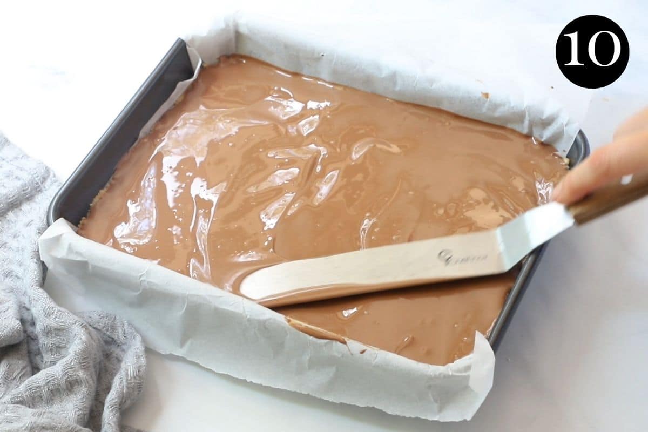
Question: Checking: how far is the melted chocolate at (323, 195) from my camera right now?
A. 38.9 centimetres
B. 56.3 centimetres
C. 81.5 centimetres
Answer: B.

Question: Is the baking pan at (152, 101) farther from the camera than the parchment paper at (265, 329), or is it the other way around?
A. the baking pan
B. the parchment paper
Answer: A.

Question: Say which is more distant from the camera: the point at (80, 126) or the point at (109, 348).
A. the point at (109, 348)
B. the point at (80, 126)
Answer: B.

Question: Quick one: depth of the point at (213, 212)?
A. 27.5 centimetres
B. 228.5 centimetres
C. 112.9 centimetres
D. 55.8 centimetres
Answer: D.

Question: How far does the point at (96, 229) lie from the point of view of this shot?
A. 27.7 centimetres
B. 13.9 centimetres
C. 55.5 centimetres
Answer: C.

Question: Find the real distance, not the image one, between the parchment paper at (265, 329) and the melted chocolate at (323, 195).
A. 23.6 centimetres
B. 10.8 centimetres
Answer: B.

